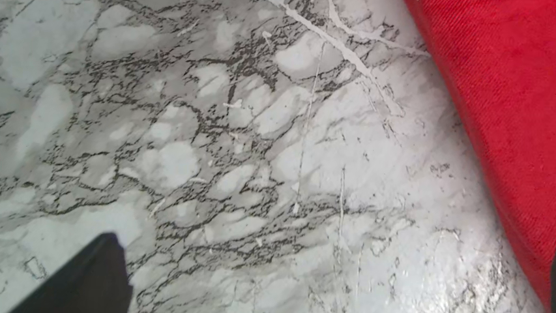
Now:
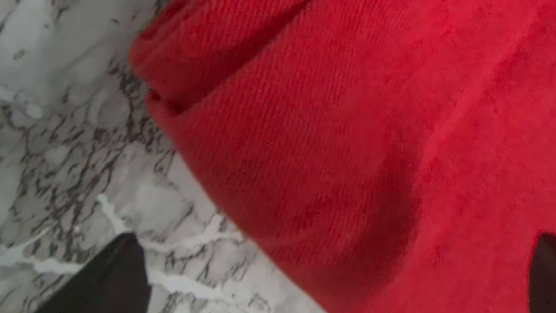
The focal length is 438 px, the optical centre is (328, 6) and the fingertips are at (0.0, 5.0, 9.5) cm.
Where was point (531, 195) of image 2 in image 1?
out of view
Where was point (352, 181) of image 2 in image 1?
out of view
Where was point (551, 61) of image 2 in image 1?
out of view
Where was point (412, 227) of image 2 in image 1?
[504, 30]
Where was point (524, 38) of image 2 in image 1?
out of view
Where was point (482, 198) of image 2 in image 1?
[547, 52]
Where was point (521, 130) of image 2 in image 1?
out of view
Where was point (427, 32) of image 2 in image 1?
out of view
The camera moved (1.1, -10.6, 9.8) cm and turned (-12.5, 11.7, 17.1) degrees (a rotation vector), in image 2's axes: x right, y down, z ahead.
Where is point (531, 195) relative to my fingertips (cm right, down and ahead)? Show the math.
Same point in image 1: out of view, so can't triangulate
Depth: about 14.8 cm
Right of the camera: about 6.9 cm
Down from the camera: about 6.0 cm
From the fingertips = (right, down, depth) - fingertips = (6.9, 6.0, 14.8) - (0.0, 5.0, 9.5) = (6.9, 1.0, 5.3) cm
Between the fingers? no
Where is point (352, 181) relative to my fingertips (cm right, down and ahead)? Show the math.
Same point in image 1: out of view, so can't triangulate
Depth: about 10.9 cm
Right of the camera: about 0.6 cm
Down from the camera: about 4.1 cm
From the fingertips = (right, down, depth) - fingertips = (0.6, 4.1, 10.9) - (0.0, 5.0, 9.5) = (0.6, -0.9, 1.4) cm
Between the fingers? no
